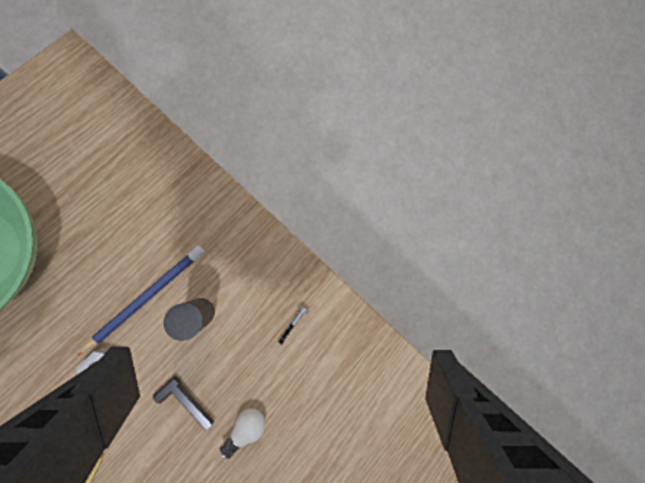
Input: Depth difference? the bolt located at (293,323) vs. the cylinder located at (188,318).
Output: About 6.5 cm.
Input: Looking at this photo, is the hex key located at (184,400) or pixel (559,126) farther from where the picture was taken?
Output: Pixel (559,126).
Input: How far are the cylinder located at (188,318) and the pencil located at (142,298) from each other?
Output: About 7.1 cm.
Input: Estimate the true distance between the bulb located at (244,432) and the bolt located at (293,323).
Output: About 8.5 cm.
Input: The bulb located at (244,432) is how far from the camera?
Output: About 24.8 cm.
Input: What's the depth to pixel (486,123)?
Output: About 132.6 cm.
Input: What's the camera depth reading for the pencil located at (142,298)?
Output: About 25.9 cm.
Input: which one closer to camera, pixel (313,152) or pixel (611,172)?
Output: Pixel (313,152).
